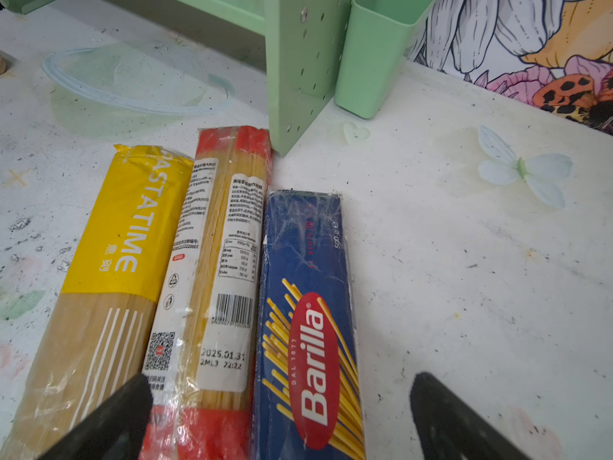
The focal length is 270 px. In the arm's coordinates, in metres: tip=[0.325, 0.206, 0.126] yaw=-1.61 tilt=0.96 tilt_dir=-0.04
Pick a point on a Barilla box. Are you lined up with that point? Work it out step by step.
Barilla box: at (307, 313)
Where the gripper would land, going straight down: (277, 388)
Gap right in the picture ~ 0.020 m
Gap up in the picture ~ 0.042 m
Picture right, in the arm's axes = (cos(yaw), sin(yaw)) = (cos(-1.61), sin(-1.61)) = (-0.039, -0.999)
Picture up, in the arm's axes = (-sin(yaw), cos(yaw)) = (0.999, -0.039)
Move = gap right * picture right + gap up * picture up = 0.020 * (-0.039, -0.999) + 0.042 * (0.999, -0.039) = (0.041, -0.022) m
Target = tip + move = (0.325, 0.206) + (0.041, -0.022) = (0.366, 0.184) m
Distance to move = sqrt(0.041**2 + (-0.022)**2) = 0.047 m
Lined up (within 0.02 m)? 0.047 >= 0.02, so no
